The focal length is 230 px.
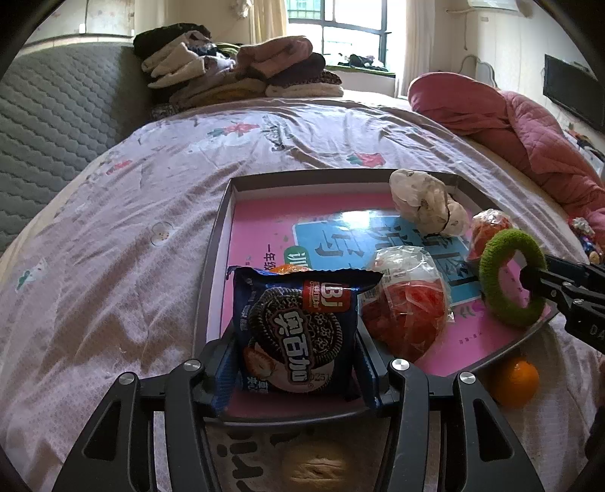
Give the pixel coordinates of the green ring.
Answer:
(488, 280)

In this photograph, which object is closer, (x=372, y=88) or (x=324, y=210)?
(x=324, y=210)

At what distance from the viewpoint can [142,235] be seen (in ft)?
0.659

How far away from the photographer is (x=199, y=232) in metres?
0.212

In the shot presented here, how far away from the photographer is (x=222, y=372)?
75 millimetres

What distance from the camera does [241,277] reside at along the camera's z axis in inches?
3.95

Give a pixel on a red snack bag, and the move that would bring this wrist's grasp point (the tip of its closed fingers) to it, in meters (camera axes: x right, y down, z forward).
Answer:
(408, 307), offset (0.050, -0.013, -0.035)

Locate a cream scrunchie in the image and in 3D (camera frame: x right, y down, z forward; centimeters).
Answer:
[420, 201], at (10.2, -4.9, 17.2)

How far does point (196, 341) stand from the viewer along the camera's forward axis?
10.7cm

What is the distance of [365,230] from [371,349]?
0.143 meters

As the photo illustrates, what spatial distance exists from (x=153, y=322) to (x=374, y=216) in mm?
219

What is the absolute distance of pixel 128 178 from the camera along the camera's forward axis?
0.312 meters

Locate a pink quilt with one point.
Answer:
(511, 125)

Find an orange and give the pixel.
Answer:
(514, 382)

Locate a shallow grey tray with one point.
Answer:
(212, 265)

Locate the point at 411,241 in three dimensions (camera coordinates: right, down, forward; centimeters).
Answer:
(10.3, -1.7, 19.6)

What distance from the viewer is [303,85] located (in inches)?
34.65

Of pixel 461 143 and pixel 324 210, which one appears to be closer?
pixel 324 210

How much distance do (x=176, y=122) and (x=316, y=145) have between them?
1.634 ft

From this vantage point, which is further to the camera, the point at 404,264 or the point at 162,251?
the point at 162,251

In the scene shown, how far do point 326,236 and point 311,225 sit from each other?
0.021 meters

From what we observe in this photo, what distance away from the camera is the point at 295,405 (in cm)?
10.5

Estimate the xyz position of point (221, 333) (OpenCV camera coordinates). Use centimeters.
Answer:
(-4.8, 4.6, 13.5)
